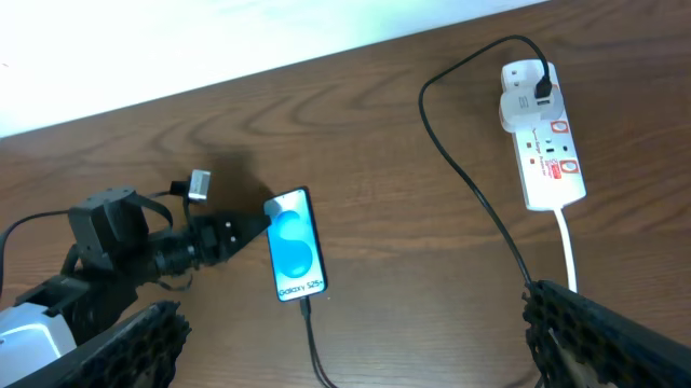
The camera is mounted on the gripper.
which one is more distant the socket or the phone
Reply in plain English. I'd go with the phone.
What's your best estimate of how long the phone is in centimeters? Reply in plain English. Roughly 15.6 cm at its longest.
